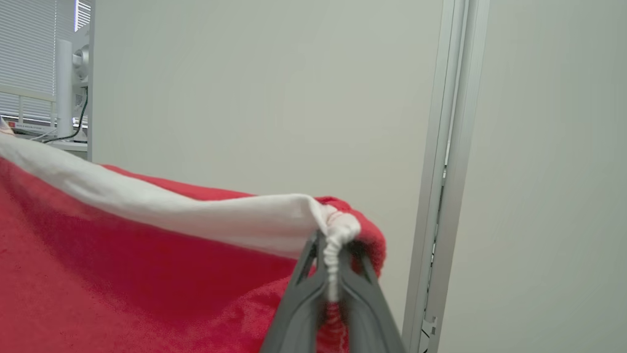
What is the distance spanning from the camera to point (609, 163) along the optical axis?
1.312 feet

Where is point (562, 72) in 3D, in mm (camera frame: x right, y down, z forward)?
(361, -152, 433)

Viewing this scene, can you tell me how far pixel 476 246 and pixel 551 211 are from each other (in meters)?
0.12

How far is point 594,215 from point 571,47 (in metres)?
0.24

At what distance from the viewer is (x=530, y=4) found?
457mm

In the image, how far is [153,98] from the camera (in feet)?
2.87

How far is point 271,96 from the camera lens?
686 millimetres

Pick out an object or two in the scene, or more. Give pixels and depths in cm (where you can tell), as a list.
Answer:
- garment (121, 286)
- metal post (447, 150): 51.3 cm

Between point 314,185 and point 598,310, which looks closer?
point 598,310

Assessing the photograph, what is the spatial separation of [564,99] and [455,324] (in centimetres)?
39.5

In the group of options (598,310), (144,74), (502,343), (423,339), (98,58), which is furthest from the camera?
(98,58)

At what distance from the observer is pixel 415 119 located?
0.54 metres

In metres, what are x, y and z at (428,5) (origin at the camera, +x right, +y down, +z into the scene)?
(0.194, -0.287, 0.531)

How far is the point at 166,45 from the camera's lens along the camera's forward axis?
33.46 inches

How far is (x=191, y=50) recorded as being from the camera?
0.80 m

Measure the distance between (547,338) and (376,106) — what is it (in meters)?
0.48

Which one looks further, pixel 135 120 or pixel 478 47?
pixel 135 120

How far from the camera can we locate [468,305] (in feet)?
1.60
